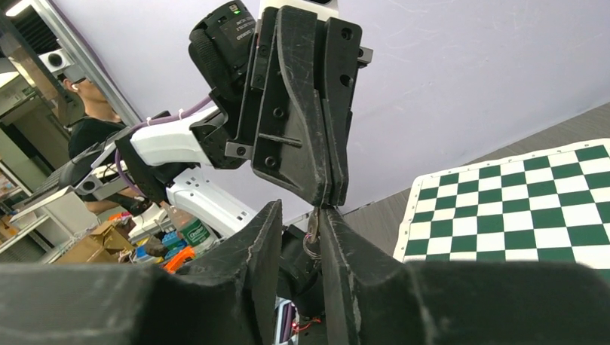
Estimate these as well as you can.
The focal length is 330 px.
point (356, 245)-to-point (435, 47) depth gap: 55.9 centimetres
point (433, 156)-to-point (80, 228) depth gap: 300.7 centimetres
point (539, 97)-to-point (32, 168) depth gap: 295.9 centimetres
